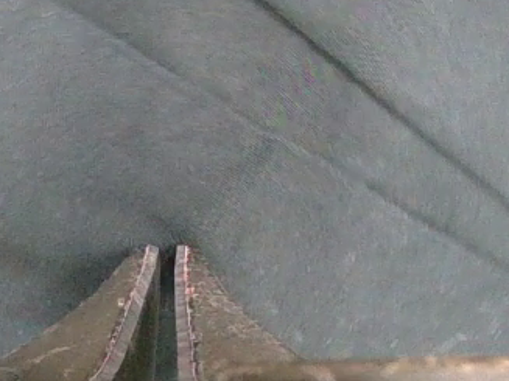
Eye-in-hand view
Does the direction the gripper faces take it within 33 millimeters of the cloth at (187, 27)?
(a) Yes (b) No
b
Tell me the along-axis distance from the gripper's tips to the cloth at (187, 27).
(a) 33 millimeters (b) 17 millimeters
a
